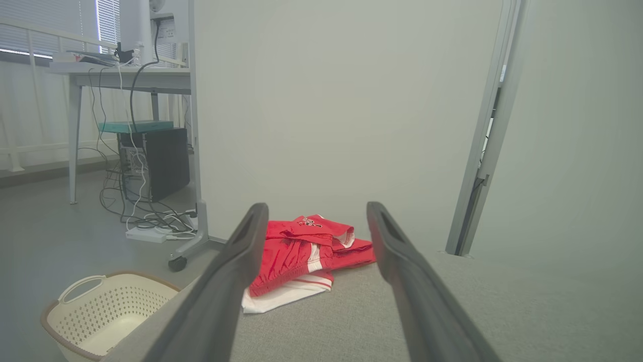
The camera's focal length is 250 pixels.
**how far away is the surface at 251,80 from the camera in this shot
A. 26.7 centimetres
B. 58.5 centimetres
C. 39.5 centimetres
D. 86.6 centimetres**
D. 86.6 centimetres

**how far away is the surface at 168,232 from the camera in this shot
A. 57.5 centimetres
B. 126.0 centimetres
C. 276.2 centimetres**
B. 126.0 centimetres

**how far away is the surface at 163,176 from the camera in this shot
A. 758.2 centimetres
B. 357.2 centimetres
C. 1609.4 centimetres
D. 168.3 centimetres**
D. 168.3 centimetres

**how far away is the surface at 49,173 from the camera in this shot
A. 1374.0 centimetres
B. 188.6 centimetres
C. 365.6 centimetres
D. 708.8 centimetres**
B. 188.6 centimetres

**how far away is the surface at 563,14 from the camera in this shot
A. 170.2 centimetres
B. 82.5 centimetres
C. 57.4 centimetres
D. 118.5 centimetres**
C. 57.4 centimetres

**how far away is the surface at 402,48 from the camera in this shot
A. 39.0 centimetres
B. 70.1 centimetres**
B. 70.1 centimetres

